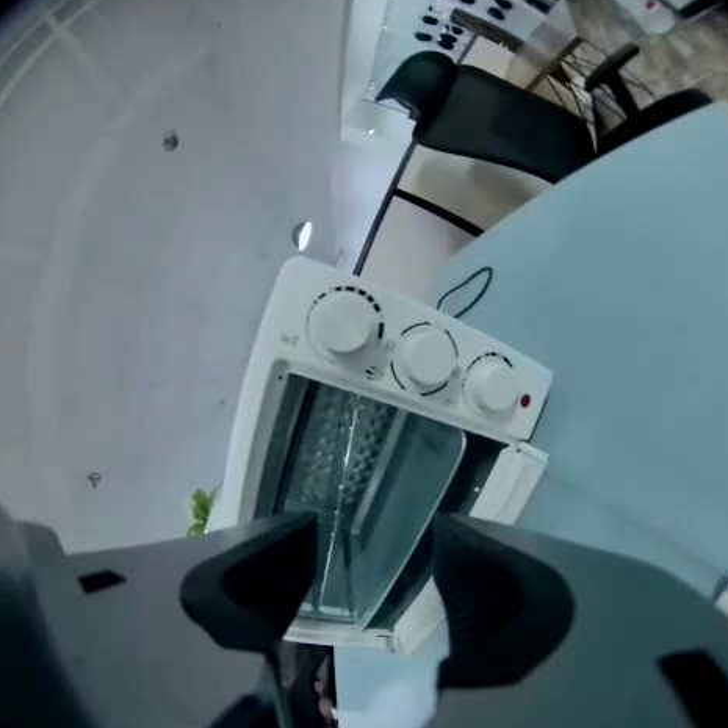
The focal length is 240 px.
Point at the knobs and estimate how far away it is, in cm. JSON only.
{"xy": [426, 356], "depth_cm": 15.8}
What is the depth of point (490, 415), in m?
0.191
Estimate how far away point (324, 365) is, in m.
0.163
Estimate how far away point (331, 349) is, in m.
0.152
